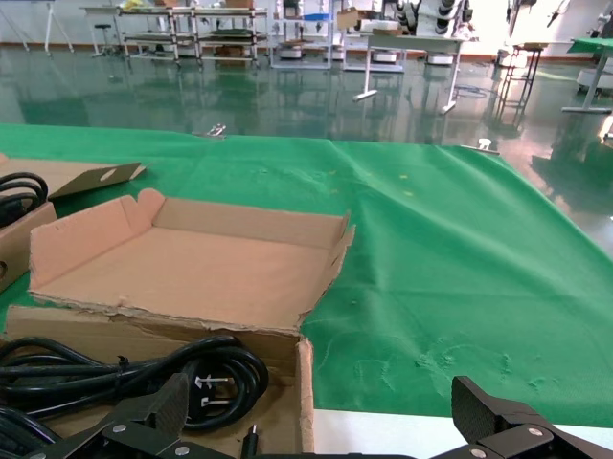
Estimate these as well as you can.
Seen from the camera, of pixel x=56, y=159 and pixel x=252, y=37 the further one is pixel x=252, y=37.
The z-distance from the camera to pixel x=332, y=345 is 29.9 centimetres.
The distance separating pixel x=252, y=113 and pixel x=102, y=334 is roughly 320.9 centimetres.
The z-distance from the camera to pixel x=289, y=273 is 35.1 centimetres.
